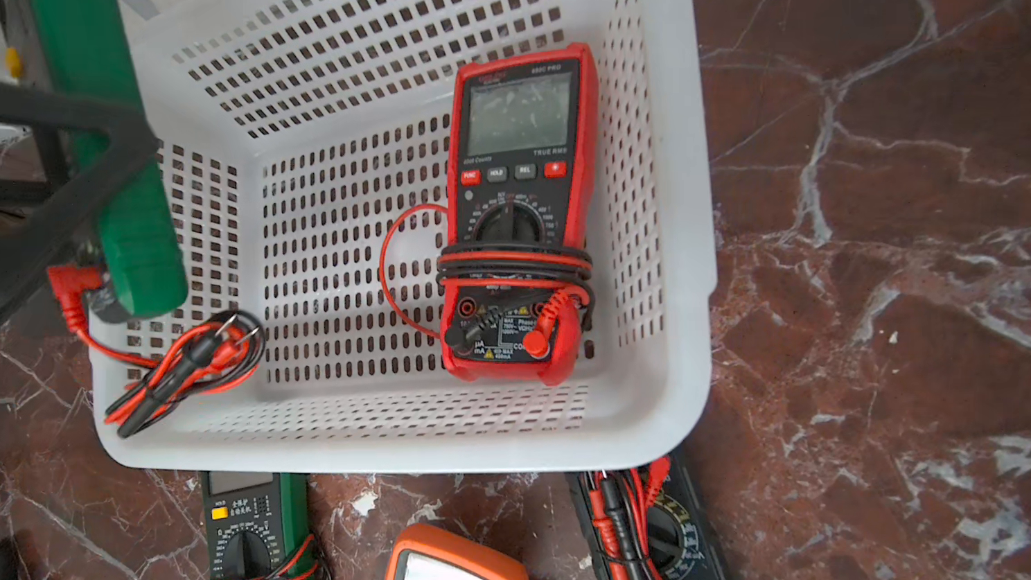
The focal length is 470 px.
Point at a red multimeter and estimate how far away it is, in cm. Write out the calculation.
Location: (513, 264)
Edge pixels: (513, 379), (522, 55)
Size in the image = √((522 - 513)² + (379 - 55)²) = 324 px
Physical size ≈ 16.8 cm
Depth = focal length · physical size / size in the image = 470 · 16.8 / 324 = 24.4 cm
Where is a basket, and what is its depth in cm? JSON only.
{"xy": [296, 73], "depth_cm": 32.3}
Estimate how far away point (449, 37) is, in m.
0.29
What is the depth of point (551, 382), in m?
0.25
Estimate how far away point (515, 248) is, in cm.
23.9
